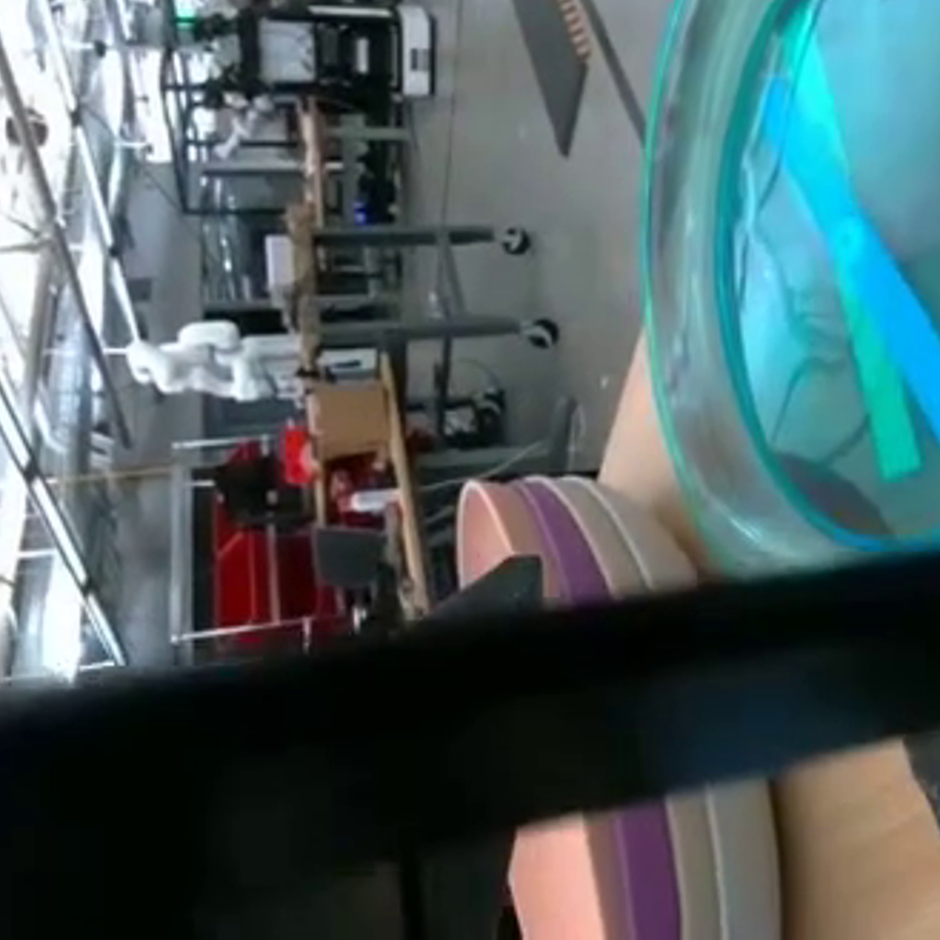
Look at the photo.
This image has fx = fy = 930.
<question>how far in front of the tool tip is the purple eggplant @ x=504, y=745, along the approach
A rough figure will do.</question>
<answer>I can't see the purple eggplant here.</answer>
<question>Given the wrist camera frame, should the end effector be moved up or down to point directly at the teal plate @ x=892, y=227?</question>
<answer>The gripper should go up.</answer>
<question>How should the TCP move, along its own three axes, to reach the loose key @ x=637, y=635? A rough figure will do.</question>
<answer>I don't see any loose key in this image.</answer>
